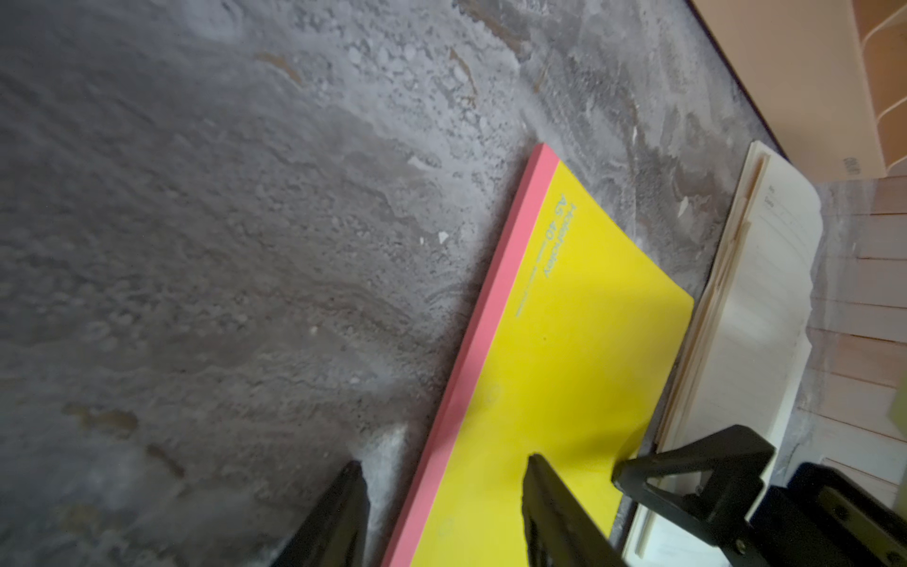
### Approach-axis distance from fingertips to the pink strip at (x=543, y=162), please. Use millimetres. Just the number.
55

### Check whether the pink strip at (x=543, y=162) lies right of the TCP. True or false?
True.

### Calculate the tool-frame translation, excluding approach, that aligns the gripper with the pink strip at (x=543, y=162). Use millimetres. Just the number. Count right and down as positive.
34, -75

